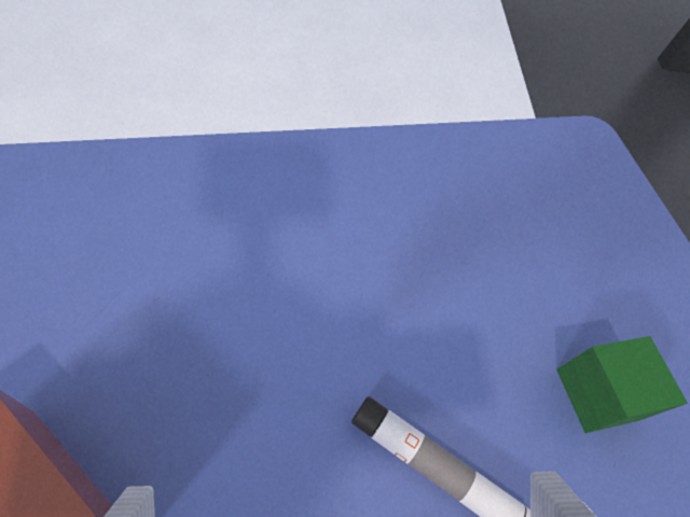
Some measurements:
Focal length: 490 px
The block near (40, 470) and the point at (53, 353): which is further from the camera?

the point at (53, 353)

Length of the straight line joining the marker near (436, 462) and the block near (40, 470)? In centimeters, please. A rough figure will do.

15 centimetres

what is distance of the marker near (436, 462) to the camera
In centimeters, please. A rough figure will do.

21 centimetres

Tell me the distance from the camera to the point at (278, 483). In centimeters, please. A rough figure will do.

21 centimetres

